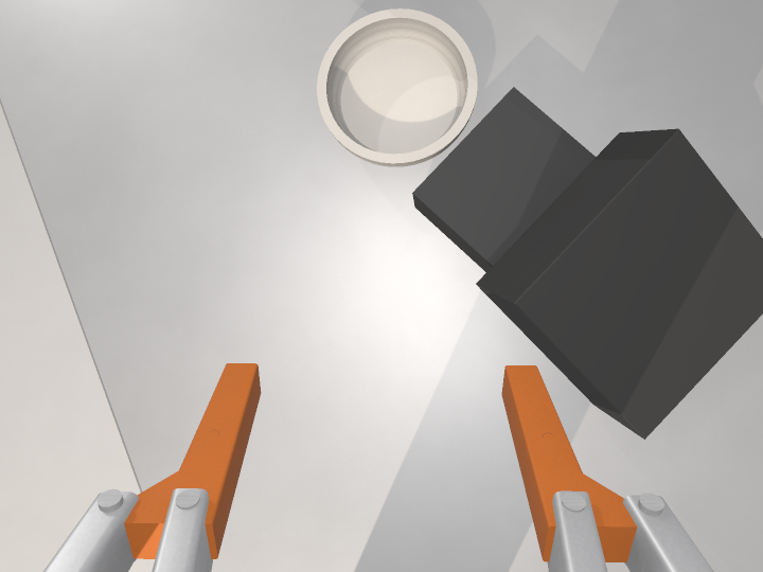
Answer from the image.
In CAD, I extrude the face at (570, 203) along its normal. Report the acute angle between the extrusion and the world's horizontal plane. 25 deg.
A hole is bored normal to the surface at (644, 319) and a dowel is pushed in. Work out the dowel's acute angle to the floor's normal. 25 deg.
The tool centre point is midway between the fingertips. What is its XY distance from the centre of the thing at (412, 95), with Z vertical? 13.6 centimeters.
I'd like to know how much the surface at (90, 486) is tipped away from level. 0 deg.
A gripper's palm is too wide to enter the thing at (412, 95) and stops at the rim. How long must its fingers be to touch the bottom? 1.6 centimeters.
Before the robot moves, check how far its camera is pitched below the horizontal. 82 deg.
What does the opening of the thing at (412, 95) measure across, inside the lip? 6.8 centimeters.
